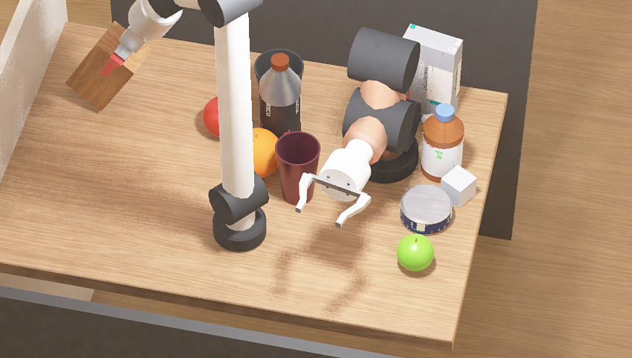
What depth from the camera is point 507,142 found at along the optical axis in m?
4.494

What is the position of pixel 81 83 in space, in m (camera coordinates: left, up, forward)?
(0.394, 0.161, 3.857)

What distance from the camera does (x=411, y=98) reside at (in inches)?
153.15

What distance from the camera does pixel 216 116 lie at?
3826 mm

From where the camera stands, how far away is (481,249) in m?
4.699

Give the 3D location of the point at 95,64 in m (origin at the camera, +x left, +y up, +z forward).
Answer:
(0.364, 0.189, 3.790)

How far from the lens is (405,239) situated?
3666 millimetres

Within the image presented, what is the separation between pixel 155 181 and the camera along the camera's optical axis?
3.809 metres

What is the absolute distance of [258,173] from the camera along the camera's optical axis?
3.775 metres

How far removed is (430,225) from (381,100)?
23.8 centimetres

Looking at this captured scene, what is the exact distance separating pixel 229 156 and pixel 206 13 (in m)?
0.305

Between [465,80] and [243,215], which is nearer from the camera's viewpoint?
[243,215]

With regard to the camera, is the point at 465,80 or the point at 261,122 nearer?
the point at 261,122

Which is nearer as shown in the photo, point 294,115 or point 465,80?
point 294,115

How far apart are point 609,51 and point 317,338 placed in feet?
3.353

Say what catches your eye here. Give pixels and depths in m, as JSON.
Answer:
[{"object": "block", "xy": [459, 186], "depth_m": 3.752}, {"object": "bottle", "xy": [441, 143], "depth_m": 3.736}]

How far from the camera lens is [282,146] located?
3.735 meters

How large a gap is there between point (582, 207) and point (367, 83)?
1.266 m
